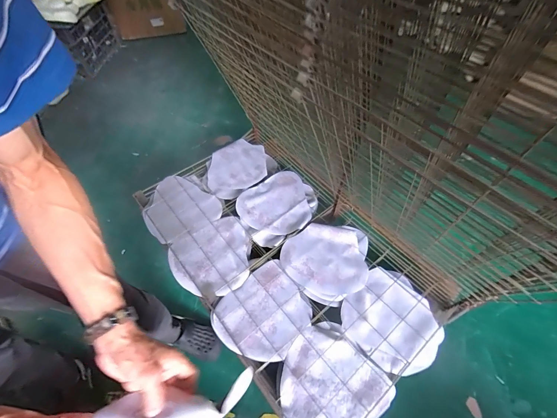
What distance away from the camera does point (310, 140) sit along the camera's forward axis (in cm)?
88.6

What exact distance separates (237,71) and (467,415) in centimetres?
148.3

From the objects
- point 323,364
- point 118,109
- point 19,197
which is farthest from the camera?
point 118,109

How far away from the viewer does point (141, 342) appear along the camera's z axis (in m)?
0.36

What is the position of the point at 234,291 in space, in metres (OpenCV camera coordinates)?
(-0.167, 0.310, 1.034)

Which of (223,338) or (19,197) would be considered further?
(223,338)

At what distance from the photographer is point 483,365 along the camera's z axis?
1082 mm

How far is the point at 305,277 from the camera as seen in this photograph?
104.5 centimetres

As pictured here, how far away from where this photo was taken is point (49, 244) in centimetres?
33.9

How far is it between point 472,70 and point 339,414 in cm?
97.0

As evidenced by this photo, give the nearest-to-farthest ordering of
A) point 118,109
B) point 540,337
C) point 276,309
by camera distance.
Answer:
point 276,309 → point 540,337 → point 118,109

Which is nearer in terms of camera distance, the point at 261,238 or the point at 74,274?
the point at 74,274

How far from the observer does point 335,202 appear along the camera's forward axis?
1272 mm

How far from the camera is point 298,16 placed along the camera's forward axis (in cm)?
54.8

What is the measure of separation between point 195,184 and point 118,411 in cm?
106.8

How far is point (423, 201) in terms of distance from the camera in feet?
2.51

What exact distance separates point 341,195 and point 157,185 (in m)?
0.83

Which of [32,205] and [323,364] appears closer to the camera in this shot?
[32,205]

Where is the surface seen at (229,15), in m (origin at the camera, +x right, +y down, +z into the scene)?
(-0.127, -0.506, 0.712)

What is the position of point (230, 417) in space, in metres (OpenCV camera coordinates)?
(-0.170, 0.737, 0.965)

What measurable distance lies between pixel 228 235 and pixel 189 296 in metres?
0.33

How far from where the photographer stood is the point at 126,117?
2072 mm

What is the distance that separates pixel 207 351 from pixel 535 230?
1066 mm
